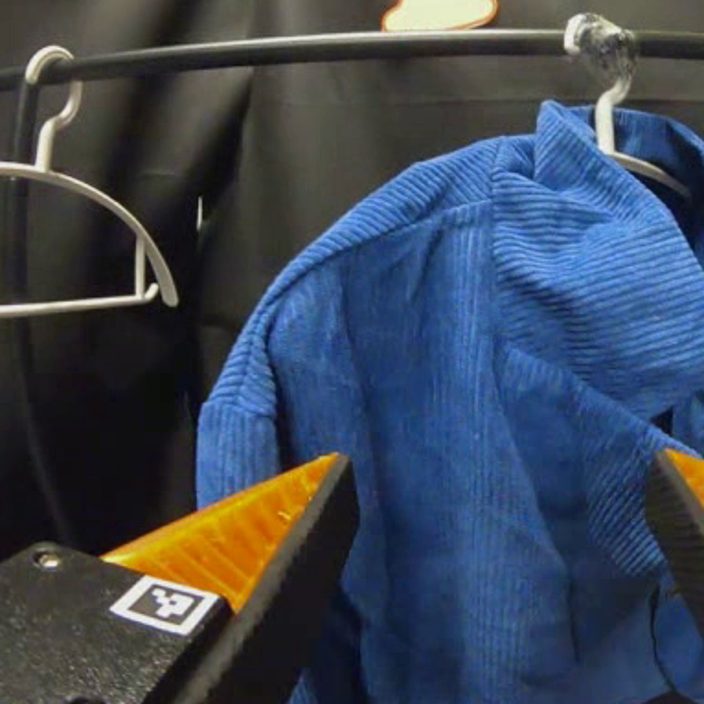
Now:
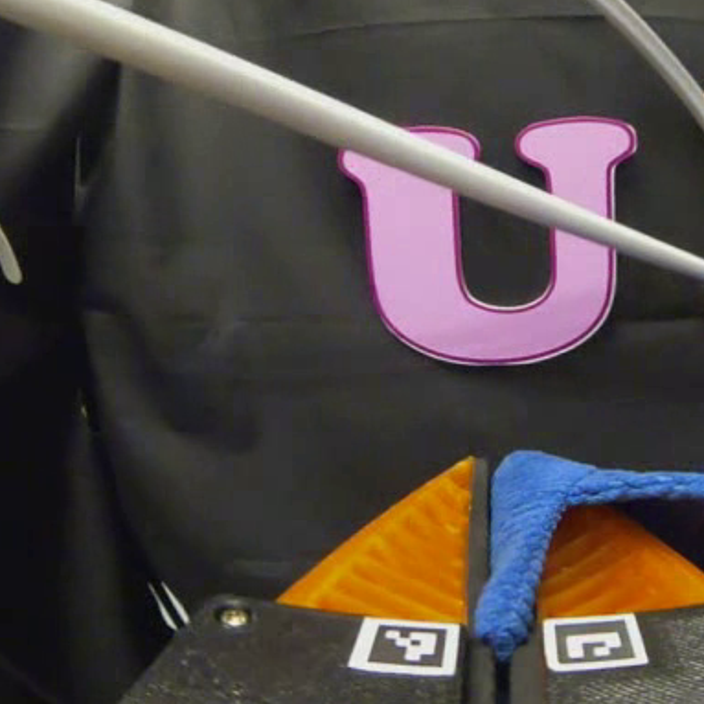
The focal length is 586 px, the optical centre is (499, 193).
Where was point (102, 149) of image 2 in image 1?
[224, 191]
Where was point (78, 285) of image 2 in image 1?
[196, 304]
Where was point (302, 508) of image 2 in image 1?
hidden
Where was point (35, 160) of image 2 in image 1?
[171, 201]
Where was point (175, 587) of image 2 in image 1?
hidden
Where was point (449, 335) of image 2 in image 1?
hidden
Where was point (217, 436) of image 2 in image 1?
hidden
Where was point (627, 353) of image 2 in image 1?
hidden
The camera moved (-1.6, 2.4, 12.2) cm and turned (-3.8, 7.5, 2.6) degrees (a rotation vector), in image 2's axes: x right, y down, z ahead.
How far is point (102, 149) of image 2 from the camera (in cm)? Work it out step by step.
Same point in image 1: (224, 191)
Lens distortion: too large to triangulate
Estimated depth ≈ 56.2 cm
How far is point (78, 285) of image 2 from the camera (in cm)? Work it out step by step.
Same point in image 1: (196, 304)
Lens distortion: too large to triangulate
Estimated depth ≈ 53.7 cm
